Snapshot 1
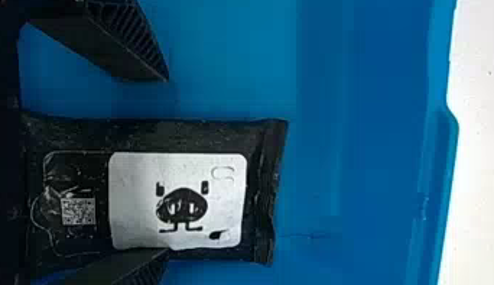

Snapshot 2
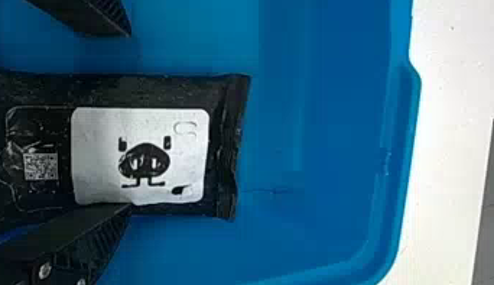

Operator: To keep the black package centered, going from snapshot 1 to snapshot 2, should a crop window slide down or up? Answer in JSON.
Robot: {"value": "up"}
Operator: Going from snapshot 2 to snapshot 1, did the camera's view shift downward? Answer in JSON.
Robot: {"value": "no"}
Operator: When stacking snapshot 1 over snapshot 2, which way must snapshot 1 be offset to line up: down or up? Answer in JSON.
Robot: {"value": "up"}
